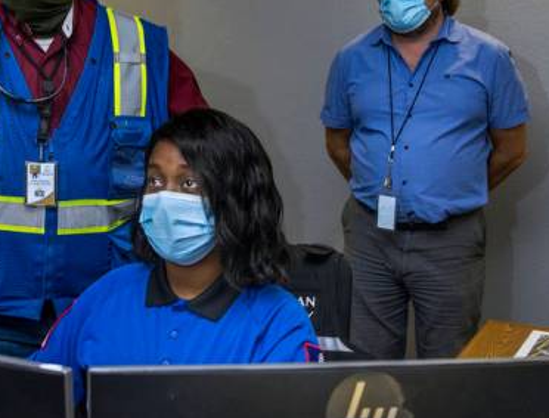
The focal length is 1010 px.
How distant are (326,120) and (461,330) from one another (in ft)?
2.64

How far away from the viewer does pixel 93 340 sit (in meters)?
1.70

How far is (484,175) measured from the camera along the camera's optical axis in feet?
10.3

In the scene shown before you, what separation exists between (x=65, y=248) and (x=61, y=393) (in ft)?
4.13

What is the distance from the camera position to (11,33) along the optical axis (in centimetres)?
227

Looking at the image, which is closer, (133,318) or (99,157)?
(133,318)

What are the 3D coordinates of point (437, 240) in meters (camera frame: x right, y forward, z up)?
(0.48, 3.08, -0.09)

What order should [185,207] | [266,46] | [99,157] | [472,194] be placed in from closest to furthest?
1. [185,207]
2. [99,157]
3. [472,194]
4. [266,46]

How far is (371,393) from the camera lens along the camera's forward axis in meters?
1.02

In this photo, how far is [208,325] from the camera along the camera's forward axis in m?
1.67

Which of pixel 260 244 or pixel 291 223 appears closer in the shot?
pixel 260 244

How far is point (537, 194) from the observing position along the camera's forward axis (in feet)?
11.6

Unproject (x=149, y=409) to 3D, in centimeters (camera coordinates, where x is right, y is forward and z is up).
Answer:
(-12, 99, -20)

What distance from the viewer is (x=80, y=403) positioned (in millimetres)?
1745

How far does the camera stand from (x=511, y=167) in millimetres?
3244

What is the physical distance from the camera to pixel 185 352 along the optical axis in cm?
166

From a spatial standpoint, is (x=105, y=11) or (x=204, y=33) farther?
(x=204, y=33)

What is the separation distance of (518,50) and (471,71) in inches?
20.4

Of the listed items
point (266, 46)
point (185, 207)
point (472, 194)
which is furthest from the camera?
point (266, 46)

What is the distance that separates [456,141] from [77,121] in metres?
1.28

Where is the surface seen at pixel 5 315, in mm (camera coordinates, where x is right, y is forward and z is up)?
(-594, 2200, -235)

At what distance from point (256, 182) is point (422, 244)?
1483mm

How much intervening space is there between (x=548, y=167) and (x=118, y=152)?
179cm
